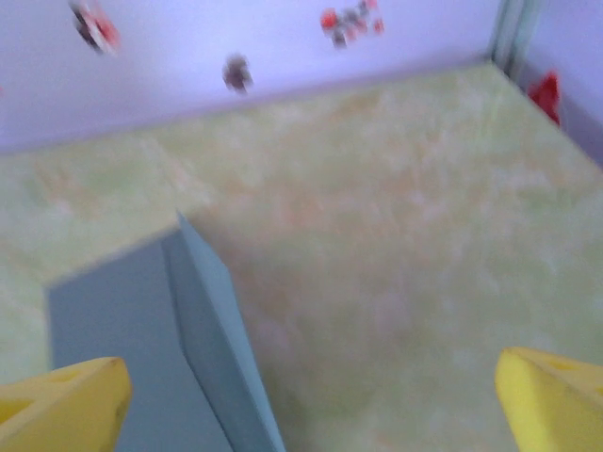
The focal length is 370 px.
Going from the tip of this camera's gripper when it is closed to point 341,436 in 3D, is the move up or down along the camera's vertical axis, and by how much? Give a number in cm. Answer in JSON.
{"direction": "down", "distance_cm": 7.6}

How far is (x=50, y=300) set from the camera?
273 mm

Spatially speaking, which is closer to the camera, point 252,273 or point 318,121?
point 252,273

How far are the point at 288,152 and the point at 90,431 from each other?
0.981 feet

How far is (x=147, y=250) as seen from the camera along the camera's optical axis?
294 millimetres

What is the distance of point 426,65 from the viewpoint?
1.463 feet

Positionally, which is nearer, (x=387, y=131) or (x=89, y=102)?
(x=387, y=131)

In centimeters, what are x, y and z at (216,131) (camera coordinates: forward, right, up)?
(39.1, -9.4, 10.2)

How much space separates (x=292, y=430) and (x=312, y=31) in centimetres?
38.4

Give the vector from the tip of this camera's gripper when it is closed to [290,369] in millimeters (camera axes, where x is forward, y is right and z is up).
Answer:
(128, -10, -50)

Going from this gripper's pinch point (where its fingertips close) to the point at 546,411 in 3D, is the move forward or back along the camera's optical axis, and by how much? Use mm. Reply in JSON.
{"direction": "back", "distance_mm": 18}

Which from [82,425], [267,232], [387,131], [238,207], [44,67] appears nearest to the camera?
[82,425]

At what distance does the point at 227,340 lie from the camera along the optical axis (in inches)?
9.31

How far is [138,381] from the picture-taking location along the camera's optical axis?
0.226 m

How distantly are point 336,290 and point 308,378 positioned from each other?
2.40 inches

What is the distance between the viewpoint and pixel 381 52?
0.428 metres

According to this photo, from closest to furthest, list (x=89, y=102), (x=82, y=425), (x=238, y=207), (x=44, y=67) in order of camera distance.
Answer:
(x=82, y=425)
(x=238, y=207)
(x=44, y=67)
(x=89, y=102)

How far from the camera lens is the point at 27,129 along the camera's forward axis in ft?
1.426

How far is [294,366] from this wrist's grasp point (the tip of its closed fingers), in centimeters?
13.8

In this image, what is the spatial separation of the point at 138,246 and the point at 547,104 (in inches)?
17.48

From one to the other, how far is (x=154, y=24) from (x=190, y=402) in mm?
362

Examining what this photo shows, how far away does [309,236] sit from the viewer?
0.932 feet

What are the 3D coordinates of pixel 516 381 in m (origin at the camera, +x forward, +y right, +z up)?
(0.085, 0.050, -0.036)

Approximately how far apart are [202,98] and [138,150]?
0.342 feet

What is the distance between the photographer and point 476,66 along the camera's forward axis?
0.414 m

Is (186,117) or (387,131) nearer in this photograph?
(387,131)

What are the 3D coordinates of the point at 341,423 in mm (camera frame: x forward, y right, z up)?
(199, 20, -107)
